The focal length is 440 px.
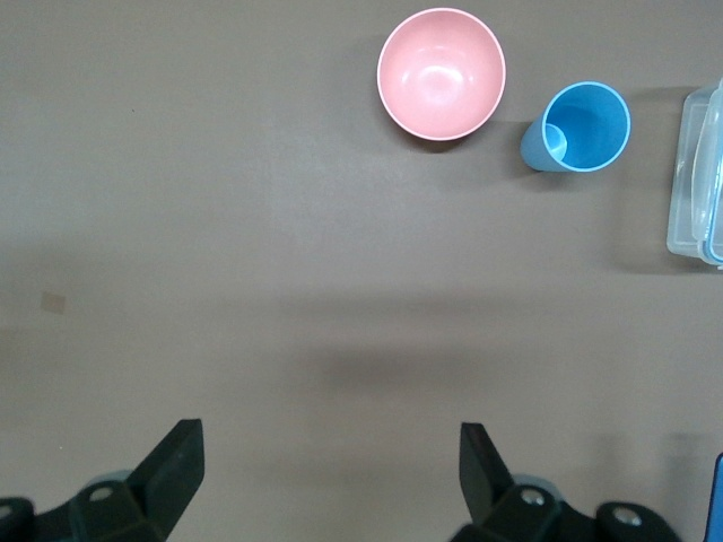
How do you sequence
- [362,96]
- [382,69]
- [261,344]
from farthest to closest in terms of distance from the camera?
[261,344]
[362,96]
[382,69]

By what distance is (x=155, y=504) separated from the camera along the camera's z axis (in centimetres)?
11.6

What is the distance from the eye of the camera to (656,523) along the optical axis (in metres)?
0.094

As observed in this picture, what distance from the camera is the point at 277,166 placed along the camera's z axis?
1.723ft

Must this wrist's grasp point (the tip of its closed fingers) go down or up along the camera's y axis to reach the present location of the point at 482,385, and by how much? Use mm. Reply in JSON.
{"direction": "down", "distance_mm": 82}

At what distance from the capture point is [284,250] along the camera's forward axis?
0.536m

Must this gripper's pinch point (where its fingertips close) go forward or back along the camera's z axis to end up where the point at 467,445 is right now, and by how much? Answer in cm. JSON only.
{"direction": "back", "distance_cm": 2.8}

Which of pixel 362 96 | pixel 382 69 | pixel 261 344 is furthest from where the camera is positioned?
pixel 261 344

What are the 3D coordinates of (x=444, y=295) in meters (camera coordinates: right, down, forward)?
(0.098, 0.028, 0.538)

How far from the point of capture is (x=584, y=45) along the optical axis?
50.2 cm

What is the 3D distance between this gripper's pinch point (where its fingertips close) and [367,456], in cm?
43.8

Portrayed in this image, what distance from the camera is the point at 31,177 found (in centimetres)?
53.3

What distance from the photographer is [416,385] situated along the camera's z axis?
1.808ft

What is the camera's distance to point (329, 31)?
1.664 ft

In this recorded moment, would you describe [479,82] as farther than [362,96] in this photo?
No

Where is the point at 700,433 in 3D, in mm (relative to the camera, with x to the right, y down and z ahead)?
(427, 203, 550)

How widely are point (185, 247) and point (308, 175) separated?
177 millimetres

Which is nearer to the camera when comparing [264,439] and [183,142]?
[183,142]

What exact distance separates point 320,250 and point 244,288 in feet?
0.348

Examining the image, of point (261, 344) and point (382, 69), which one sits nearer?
point (382, 69)

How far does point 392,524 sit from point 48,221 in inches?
23.08

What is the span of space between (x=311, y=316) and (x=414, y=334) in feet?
0.425

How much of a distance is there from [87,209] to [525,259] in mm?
542

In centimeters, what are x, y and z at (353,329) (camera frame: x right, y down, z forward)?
(-1.4, 7.0, 54.5)

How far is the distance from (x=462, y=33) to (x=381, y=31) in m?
0.098

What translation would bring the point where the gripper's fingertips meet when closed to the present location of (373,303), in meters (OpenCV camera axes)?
(0.022, -0.022, 0.377)

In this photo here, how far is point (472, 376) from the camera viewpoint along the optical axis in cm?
54.8
